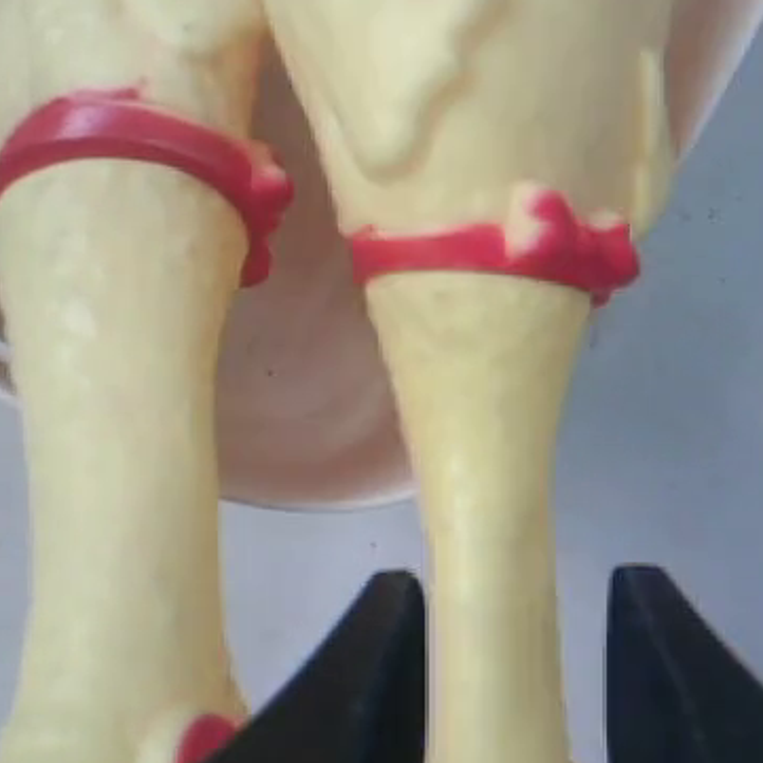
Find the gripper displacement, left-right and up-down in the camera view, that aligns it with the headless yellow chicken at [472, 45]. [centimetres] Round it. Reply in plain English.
The horizontal and vertical correction to target the headless yellow chicken at [472, 45] is 1 cm to the left and 6 cm up.

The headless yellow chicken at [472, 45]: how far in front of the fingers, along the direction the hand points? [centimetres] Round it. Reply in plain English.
Along the tool axis, the headless yellow chicken at [472, 45] sits beyond the tool tip by 6 cm.

